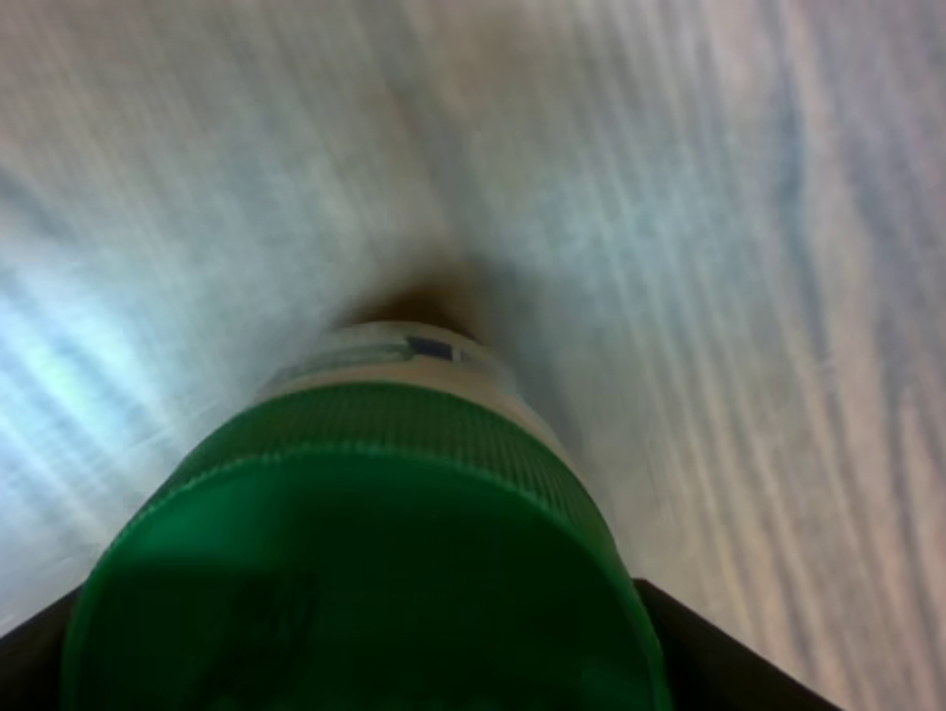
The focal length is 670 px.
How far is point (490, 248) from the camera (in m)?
0.151
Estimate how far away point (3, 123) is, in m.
0.152
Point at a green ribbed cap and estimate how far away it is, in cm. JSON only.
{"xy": [359, 582], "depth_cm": 6.7}
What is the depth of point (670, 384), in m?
0.156
